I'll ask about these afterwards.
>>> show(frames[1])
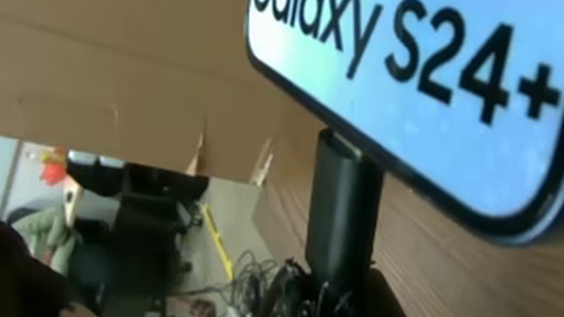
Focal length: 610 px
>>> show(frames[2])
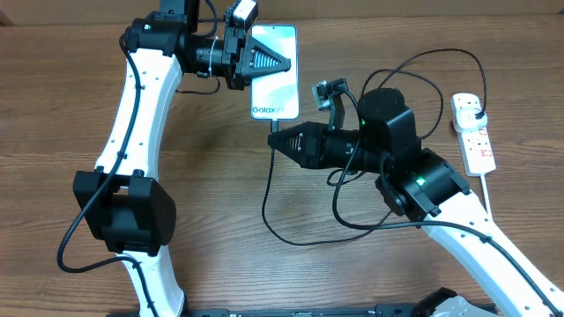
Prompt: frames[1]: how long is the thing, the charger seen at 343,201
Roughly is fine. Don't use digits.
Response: two centimetres

